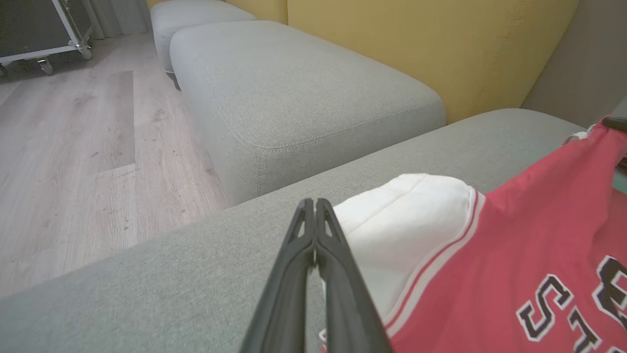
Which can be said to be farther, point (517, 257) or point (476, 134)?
point (476, 134)

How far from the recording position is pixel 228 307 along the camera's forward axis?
18.5cm

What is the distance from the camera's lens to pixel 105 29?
7.599 feet

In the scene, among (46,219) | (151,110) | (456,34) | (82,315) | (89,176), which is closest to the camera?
(82,315)

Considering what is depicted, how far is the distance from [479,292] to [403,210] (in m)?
0.107

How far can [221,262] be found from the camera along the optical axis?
217 millimetres

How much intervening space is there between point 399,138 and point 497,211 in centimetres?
37.2

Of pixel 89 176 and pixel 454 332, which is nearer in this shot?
pixel 454 332

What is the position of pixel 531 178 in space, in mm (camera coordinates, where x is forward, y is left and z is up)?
(209, -197, 7)

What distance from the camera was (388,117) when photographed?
0.523 metres

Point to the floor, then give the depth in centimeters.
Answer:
(74, 147), 96.2 centimeters

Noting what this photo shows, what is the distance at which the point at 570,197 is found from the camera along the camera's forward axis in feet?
0.797

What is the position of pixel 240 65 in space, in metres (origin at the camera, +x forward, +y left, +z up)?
(0.647, 0.198, 0.332)

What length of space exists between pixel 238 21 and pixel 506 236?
4.463 feet

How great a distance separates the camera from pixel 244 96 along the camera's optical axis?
52.6cm

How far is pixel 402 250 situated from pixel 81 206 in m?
0.992

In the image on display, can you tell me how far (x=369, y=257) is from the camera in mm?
133

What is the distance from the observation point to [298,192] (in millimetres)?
301
